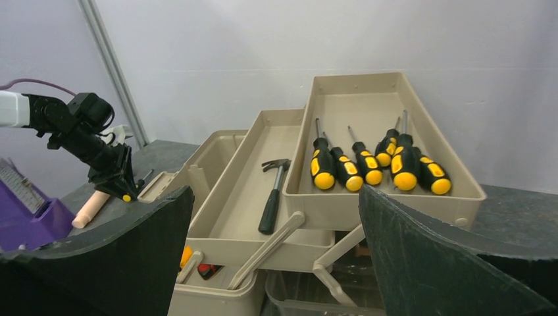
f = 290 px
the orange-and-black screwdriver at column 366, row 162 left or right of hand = right
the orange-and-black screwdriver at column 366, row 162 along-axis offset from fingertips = 12 cm
